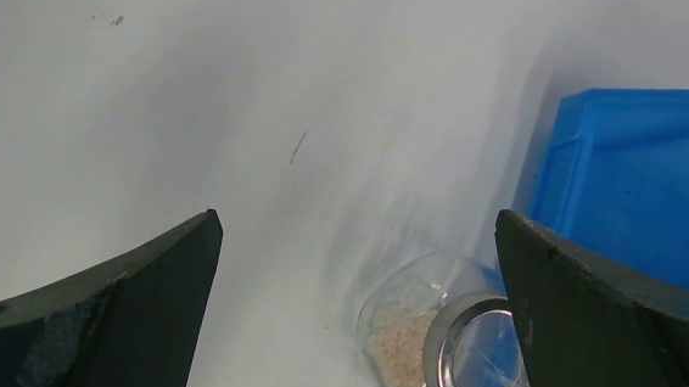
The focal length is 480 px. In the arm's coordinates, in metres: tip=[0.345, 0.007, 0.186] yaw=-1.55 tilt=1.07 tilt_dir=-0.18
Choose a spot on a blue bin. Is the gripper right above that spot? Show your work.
Blue bin: pixel (643, 180)
Spot straight below the gripper: (272, 232)
Offset right in the picture ≈ 0.329 m
Offset up in the picture ≈ 0.043 m
Picture right, in the arm's axes = (cos(yaw), sin(yaw)) = (cos(-1.55), sin(-1.55)) = (0.021, -1.000)
Picture up, in the arm's axes = (-sin(yaw), cos(yaw)) = (1.000, 0.021)
Move = offset right × picture right + offset up × picture up = 0.329 × (0.021, -1.000) + 0.043 × (1.000, 0.021) = (0.050, -0.328) m
Goal = tip + move = (0.345, 0.007) + (0.050, -0.328) = (0.395, -0.321) m
Distance to move = √(0.050² + (-0.328)²) = 0.332 m
Lined up (within 0.02 m)? 0.332 ≥ 0.02, so no
